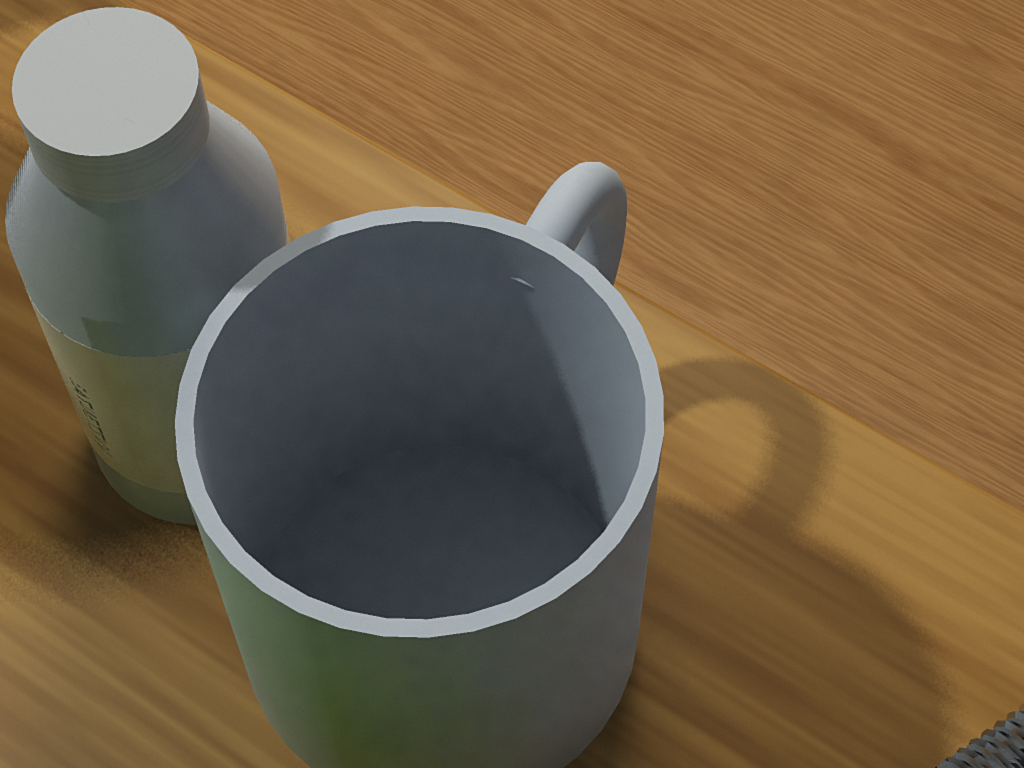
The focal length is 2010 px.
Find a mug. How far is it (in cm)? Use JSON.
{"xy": [432, 480], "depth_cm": 41.5}
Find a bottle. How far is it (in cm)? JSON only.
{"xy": [132, 229], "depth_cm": 33.3}
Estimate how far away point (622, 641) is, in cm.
36.4
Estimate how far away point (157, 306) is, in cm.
34.2
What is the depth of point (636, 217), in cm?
122.1
